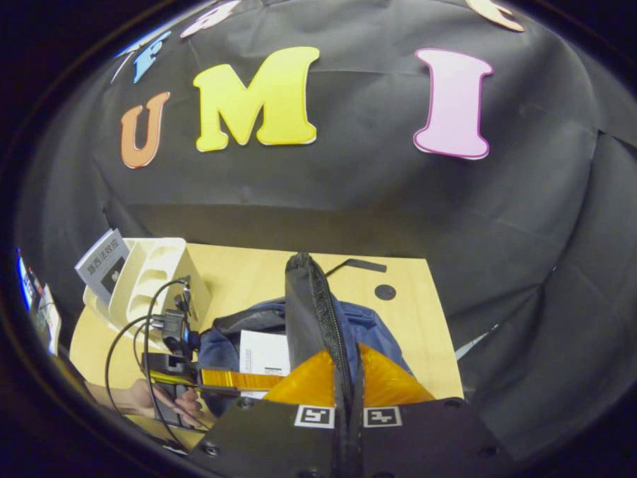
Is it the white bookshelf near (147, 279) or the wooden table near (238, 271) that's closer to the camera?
white bookshelf
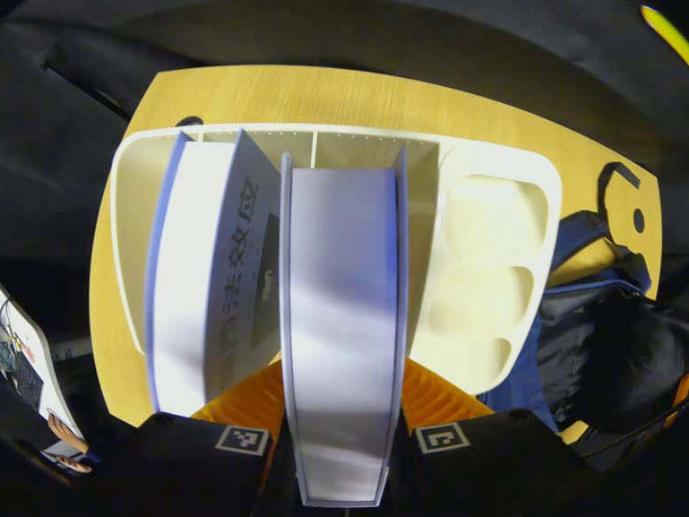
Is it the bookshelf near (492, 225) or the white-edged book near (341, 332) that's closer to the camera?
white-edged book
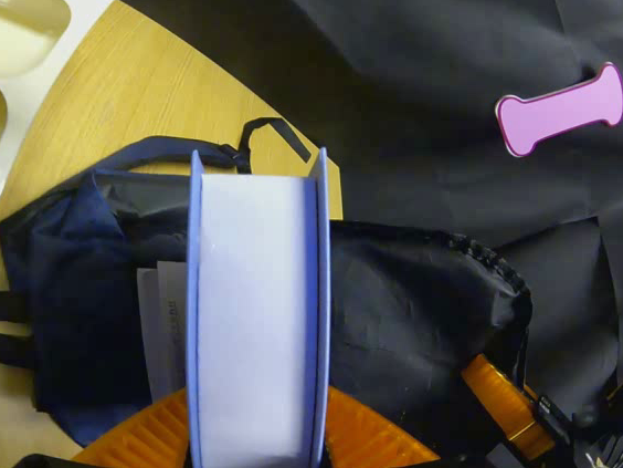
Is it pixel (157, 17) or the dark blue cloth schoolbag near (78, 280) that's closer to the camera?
dark blue cloth schoolbag near (78, 280)
